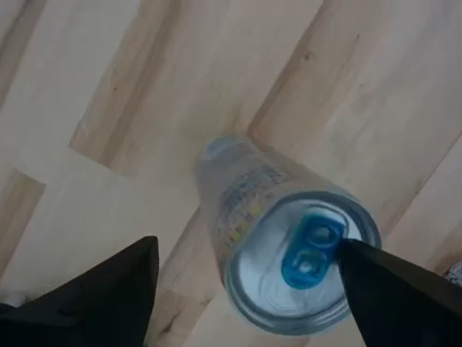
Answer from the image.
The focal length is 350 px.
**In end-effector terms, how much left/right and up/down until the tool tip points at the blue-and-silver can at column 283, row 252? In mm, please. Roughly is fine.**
Right by 8 millimetres, up by 1 millimetre

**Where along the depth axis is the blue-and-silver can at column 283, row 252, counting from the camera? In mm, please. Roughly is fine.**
110 millimetres

